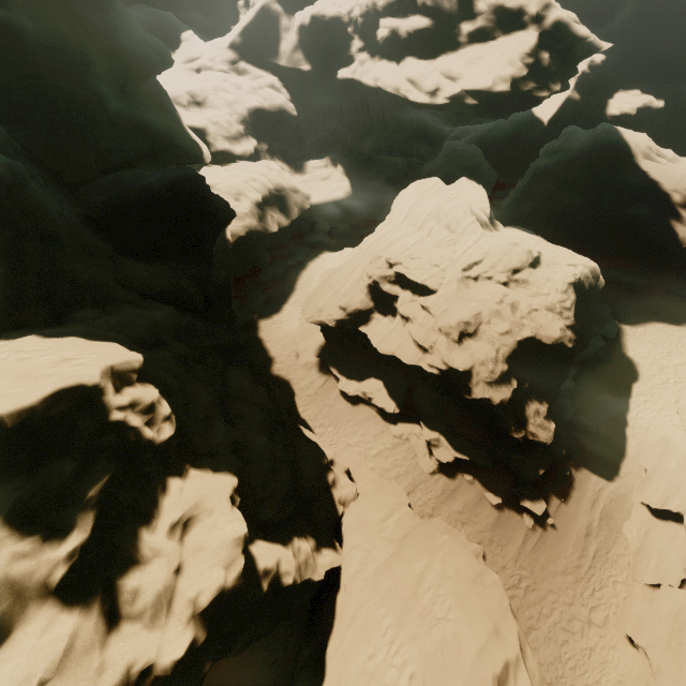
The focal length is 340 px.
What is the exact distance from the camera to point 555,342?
675 inches

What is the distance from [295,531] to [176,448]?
4465 millimetres

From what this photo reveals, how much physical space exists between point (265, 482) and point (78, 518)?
4.96 m

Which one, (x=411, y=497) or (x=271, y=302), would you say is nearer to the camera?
(x=411, y=497)

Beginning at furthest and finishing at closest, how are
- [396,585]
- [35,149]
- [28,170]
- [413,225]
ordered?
[413,225], [35,149], [28,170], [396,585]

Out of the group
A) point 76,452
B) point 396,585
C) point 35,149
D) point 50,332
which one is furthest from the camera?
point 35,149

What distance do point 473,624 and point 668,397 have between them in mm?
18206

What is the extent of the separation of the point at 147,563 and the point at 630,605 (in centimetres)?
1758

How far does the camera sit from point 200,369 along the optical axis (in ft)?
40.8

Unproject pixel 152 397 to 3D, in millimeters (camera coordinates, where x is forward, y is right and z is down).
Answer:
(8664, -4806, 1367)

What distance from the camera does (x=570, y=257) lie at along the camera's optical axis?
20.9 meters

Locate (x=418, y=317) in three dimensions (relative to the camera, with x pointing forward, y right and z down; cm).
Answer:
(1833, 404, -135)

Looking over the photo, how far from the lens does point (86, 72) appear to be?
17688 mm

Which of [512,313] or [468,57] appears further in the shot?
[468,57]

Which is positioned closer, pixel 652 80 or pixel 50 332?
pixel 50 332

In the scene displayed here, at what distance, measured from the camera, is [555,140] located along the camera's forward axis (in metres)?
37.4

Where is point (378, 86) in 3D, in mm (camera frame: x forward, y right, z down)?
(32594, 3412, -24394)

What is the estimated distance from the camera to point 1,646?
5375mm

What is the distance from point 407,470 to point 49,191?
2008 cm

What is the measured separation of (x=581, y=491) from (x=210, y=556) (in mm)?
16874

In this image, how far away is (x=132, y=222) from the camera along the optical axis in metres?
16.5

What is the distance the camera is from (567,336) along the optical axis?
17281 mm

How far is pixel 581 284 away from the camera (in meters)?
19.7
